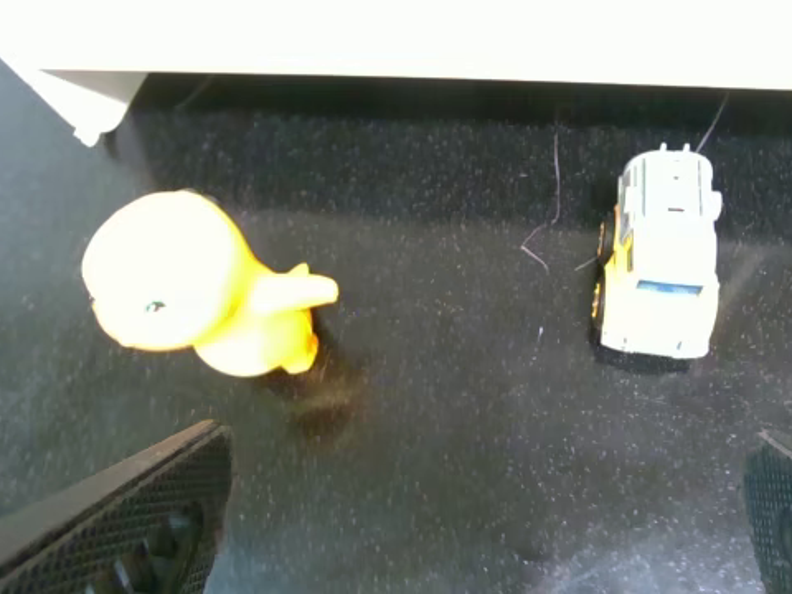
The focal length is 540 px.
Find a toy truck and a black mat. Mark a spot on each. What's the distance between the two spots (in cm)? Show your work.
Toy truck: at (660, 276), depth ≈ 25.9 cm
Black mat: at (431, 462), depth ≈ 29.4 cm
Offset across the image ≈ 15.1 cm
Depth offset = 29.4 - 25.9 = 3.5 cm
Total distance = √(offset across the image² + depth offset²) = √(15.1² + 3.5²) = 15.5 cm
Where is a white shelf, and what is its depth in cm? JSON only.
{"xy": [431, 33], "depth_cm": 29.6}
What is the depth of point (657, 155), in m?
0.286
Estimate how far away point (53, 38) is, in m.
0.347
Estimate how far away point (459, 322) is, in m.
0.332
